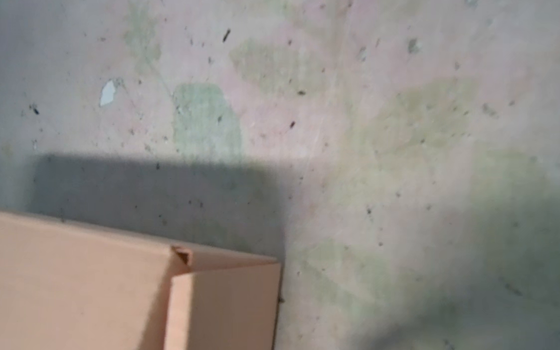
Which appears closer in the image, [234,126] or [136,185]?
[234,126]

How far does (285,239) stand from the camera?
0.412ft

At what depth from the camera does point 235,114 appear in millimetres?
148

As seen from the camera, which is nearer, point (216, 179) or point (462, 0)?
point (462, 0)

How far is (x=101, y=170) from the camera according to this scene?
193 mm

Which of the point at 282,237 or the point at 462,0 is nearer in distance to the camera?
the point at 462,0

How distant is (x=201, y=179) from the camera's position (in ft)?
0.51

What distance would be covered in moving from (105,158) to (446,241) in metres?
0.17

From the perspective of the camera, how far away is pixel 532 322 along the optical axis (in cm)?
7.5

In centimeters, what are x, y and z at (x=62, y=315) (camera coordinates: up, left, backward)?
(-3.8, 5.9, -10.7)

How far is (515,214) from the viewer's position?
8.3 centimetres

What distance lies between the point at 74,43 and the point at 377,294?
7.93 inches

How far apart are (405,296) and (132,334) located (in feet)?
0.24

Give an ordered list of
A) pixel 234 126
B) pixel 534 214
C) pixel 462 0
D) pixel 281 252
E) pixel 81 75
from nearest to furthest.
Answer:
pixel 534 214 → pixel 462 0 → pixel 281 252 → pixel 234 126 → pixel 81 75

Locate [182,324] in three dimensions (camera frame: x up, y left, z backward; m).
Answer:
(-0.036, 0.024, -0.089)

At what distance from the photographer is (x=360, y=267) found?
0.11 meters

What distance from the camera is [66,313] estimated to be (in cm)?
10.7

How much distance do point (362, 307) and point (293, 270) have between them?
0.095 feet

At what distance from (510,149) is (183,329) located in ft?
0.33

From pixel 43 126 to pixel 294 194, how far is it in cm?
16.6

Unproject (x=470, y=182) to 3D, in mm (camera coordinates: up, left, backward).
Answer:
(-2, -57, -92)

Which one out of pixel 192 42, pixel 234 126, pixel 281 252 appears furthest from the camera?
pixel 192 42

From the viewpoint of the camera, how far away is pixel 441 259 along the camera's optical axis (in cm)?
9.2
